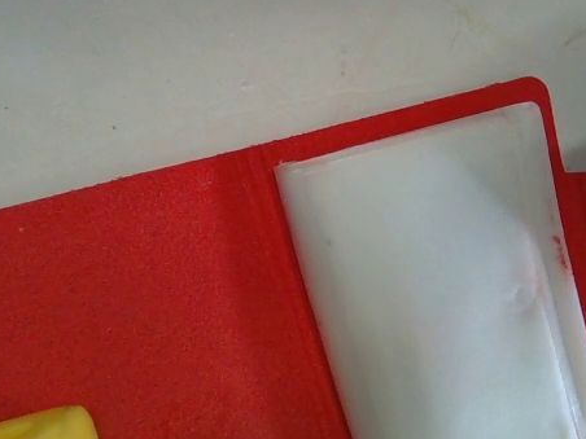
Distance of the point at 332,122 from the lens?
4.8 in
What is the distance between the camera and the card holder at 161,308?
4.2 in
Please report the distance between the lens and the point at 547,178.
5.6 in
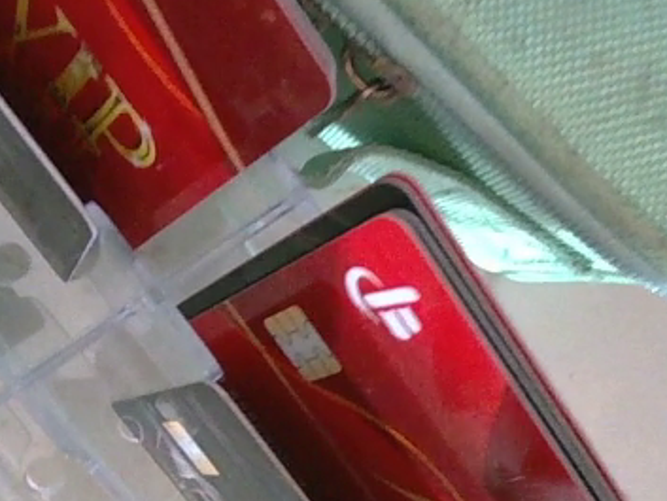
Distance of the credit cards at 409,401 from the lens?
3.5 in
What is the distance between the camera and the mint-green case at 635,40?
4.4 in
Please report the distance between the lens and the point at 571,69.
4.4 in
